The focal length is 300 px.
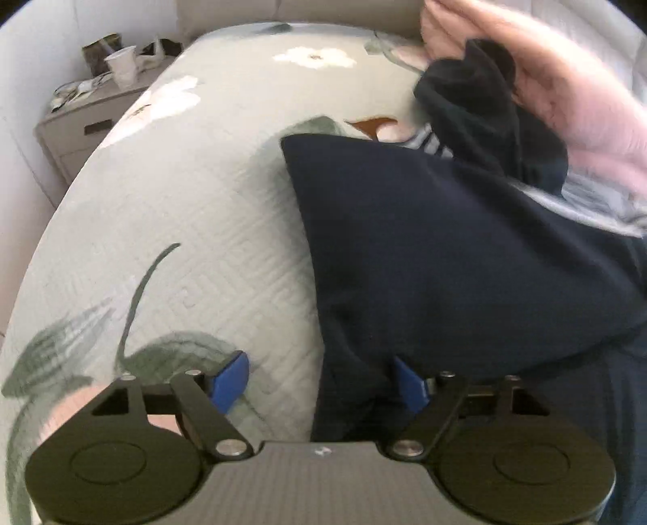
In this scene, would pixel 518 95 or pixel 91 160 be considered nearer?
pixel 91 160

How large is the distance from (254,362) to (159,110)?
33.5 centimetres

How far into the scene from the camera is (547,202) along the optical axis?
8.97 inches

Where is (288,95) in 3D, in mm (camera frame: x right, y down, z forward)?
(-39, -227, 302)

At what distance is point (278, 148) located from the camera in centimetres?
23.7

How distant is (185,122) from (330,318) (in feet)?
0.872

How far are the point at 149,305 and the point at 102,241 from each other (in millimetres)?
73

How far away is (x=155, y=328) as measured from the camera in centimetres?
14.7

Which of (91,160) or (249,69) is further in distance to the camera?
(249,69)

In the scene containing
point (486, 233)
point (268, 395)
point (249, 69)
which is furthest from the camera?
point (249, 69)

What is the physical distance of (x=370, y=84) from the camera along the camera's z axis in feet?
1.136

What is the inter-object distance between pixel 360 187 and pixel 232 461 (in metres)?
0.173

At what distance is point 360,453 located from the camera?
0.058 m

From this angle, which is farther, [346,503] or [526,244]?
[526,244]

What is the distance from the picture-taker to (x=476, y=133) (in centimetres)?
23.2

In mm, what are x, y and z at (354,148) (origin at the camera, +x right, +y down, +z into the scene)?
(24, -102, 204)

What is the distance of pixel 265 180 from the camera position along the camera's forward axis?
0.213 metres

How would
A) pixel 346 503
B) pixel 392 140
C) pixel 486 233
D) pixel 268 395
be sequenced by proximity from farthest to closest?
pixel 392 140, pixel 486 233, pixel 268 395, pixel 346 503

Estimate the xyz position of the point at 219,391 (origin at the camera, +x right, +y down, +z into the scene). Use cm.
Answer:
(-3.7, 3.7, 10.0)

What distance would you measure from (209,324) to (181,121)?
0.246 meters

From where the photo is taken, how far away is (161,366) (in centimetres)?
13.8

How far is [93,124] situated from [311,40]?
0.667m

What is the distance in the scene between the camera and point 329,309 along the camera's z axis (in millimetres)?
154
